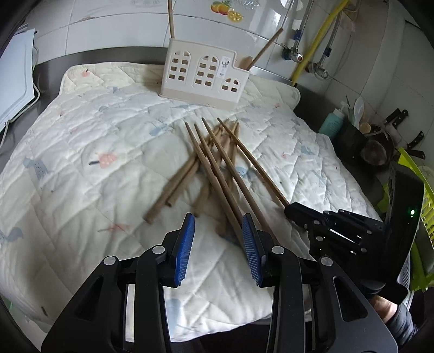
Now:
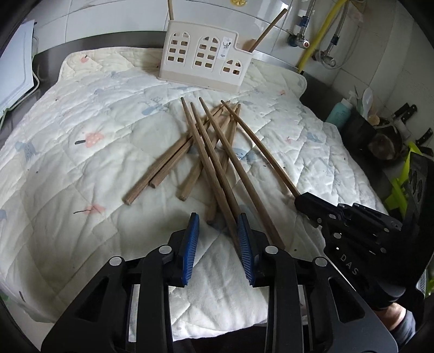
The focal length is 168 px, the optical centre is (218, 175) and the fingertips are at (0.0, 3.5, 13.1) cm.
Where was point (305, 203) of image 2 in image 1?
[293, 212]
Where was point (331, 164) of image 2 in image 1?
[323, 176]
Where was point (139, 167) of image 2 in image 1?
[155, 188]
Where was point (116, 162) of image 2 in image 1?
[132, 183]
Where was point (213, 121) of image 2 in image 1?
[216, 141]
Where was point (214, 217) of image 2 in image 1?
[225, 230]
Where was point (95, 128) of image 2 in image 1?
[106, 149]
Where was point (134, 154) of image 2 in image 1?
[148, 175]
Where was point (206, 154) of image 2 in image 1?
[211, 172]
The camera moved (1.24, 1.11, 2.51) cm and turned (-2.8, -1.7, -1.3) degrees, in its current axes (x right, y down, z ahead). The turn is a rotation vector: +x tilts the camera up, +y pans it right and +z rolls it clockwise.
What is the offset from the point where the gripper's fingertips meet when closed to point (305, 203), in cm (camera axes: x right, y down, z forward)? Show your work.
Same point in image 1: (293, 212)
Lens distortion: too large to triangulate
Depth by eye: about 15.3 cm
Right of the camera: about 8.9 cm
Down from the camera: about 2.8 cm
From the fingertips = (right, down, depth) - fingertips = (8.9, 2.8, 15.3) - (0.0, 3.5, 13.1) = (8.9, -0.7, 2.2) cm
Between the fingers? no
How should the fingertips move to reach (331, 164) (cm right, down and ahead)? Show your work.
Same point in image 1: (323, 176)
Lens distortion: too large to triangulate
Depth by eye: about 25.7 cm
Right of the camera: about 20.5 cm
Down from the camera: about -2.0 cm
From the fingertips = (right, down, depth) - fingertips = (20.5, -2.0, 25.7) - (0.0, 3.5, 13.1) = (20.5, -5.5, 12.6) cm
Between the fingers? no
